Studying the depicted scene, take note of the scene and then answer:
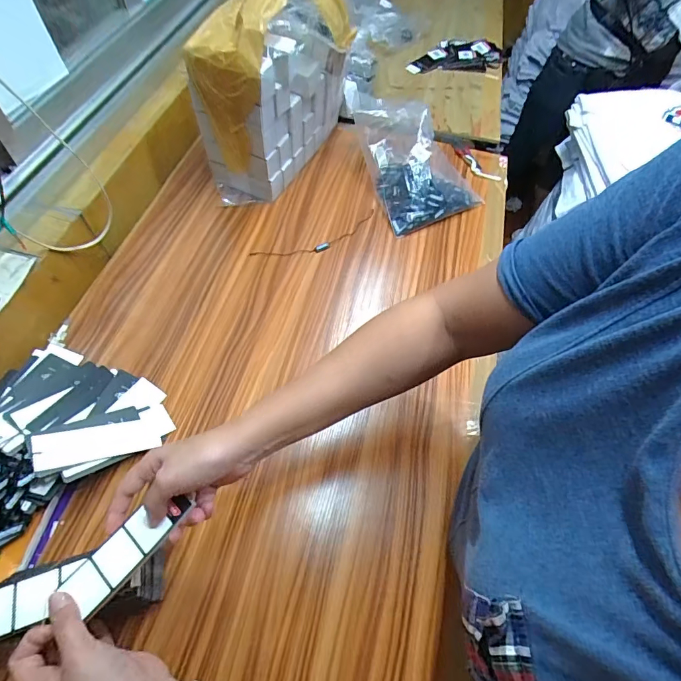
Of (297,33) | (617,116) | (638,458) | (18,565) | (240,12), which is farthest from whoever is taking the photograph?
(617,116)

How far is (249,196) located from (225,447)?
52.1 cm

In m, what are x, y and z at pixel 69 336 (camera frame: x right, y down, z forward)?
(-0.381, -0.005, 0.562)

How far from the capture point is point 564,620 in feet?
0.565

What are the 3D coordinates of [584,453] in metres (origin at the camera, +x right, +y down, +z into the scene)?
(0.127, 0.059, 0.205)

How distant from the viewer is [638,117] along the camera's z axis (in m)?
0.853

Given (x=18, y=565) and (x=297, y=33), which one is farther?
(x=297, y=33)

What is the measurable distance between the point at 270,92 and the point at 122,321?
39.5 centimetres

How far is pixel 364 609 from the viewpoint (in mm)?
426

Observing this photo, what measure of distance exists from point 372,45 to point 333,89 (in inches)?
8.82

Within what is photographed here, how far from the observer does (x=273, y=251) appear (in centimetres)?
65.3

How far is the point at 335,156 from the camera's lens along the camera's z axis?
778 millimetres

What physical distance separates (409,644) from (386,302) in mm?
430

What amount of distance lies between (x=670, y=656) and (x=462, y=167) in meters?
0.824

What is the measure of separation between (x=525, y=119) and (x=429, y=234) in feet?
3.803

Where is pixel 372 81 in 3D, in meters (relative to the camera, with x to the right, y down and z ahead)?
(0.068, -0.548, 0.841)

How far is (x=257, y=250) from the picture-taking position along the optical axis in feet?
2.125

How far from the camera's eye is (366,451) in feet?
1.651

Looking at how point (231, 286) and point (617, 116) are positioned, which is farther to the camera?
point (617, 116)

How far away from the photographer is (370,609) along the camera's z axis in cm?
42.5

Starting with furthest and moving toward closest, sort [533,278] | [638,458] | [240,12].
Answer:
1. [240,12]
2. [533,278]
3. [638,458]

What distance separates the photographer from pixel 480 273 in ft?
1.079

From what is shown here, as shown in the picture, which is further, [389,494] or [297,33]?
[297,33]
